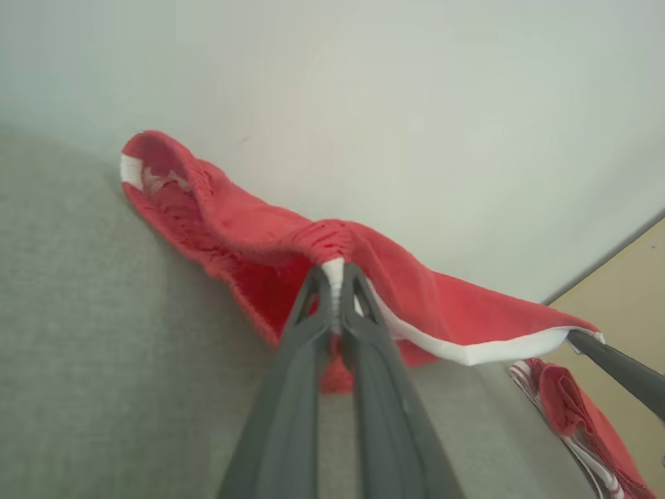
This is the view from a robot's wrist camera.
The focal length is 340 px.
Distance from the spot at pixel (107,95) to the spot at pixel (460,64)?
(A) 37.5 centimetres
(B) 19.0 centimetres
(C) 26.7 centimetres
(A)
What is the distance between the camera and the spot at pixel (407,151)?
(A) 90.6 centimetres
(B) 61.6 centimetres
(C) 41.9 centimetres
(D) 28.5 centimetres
(C)
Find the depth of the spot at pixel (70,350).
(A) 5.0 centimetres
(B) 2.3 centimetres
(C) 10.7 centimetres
(C)
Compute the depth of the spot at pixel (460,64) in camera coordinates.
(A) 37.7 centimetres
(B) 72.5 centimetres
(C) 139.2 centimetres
(A)
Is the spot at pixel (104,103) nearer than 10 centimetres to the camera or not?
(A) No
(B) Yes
(A)
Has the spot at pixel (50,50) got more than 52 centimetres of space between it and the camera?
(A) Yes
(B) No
(B)
